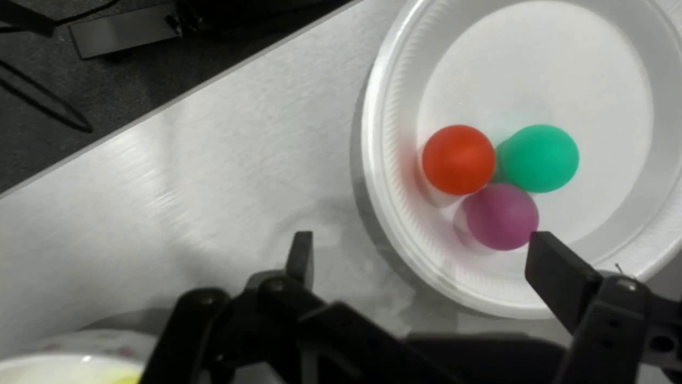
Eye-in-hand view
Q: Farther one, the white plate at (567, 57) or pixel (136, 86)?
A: Pixel (136, 86).
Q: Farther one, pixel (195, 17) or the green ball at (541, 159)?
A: Pixel (195, 17).
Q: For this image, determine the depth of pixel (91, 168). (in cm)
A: 22.1 centimeters.
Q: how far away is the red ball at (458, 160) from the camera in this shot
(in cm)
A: 20.3 centimeters.
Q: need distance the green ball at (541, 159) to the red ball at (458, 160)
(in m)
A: 0.047 meters.
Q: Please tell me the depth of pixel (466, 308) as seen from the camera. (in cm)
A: 26.6 centimeters.
